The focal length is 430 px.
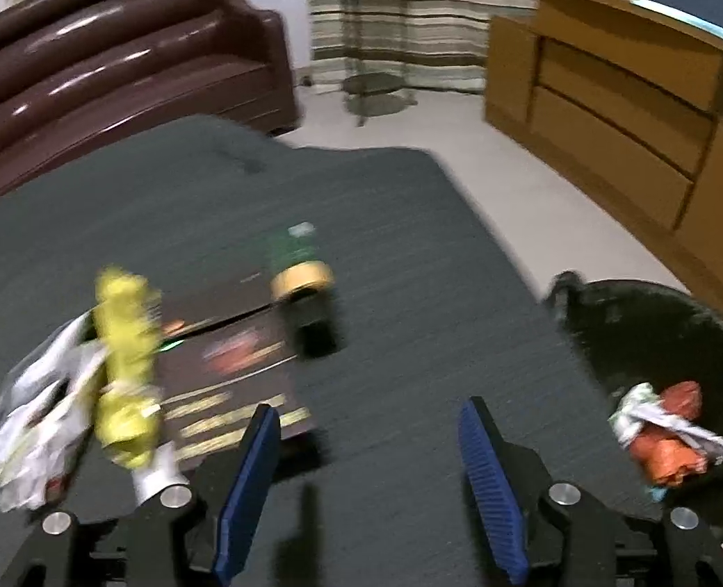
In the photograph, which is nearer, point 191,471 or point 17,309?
point 191,471

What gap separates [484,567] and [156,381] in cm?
13.7

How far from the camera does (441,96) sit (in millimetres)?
1855

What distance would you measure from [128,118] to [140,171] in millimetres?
1207

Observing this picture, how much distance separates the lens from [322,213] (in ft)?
0.828

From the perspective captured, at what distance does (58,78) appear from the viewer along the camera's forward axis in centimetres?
131.6

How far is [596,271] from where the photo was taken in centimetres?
100.2

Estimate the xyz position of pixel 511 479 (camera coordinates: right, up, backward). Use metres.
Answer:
(0.031, -0.039, -0.079)

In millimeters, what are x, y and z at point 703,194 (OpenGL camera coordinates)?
(825, 249, -769)

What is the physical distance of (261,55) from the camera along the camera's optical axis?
56.94 inches

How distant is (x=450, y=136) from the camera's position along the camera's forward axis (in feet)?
5.103

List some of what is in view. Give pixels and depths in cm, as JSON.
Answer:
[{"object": "yellow label", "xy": [300, 278], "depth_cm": 18.4}, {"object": "yellow wrapper", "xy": [126, 369], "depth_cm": 15.9}, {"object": "dark printed packet", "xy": [231, 383], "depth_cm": 14.9}, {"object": "plant stand", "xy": [374, 83], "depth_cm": 168.3}, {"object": "dark table", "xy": [397, 258], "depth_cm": 21.8}, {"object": "brown sofa", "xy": [85, 77], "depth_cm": 134.8}]

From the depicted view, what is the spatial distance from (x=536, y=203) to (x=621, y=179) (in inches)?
11.25

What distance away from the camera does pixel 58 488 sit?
0.134 meters

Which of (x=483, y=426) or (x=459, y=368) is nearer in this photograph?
(x=483, y=426)

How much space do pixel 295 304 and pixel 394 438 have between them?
68 mm

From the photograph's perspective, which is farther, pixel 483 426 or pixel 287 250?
pixel 287 250

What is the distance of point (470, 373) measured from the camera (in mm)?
167
